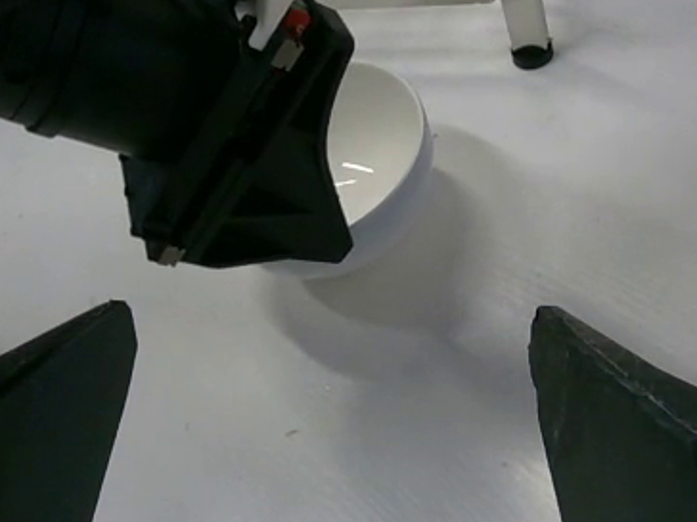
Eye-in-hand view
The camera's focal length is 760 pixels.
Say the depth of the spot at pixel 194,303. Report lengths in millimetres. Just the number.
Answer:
421
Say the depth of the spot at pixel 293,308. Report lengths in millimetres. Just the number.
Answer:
394
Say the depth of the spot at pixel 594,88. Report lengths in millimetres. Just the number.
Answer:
398
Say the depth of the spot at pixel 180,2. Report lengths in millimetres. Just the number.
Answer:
211
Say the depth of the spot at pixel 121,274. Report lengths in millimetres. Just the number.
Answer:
454
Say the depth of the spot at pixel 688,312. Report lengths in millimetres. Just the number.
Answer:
318
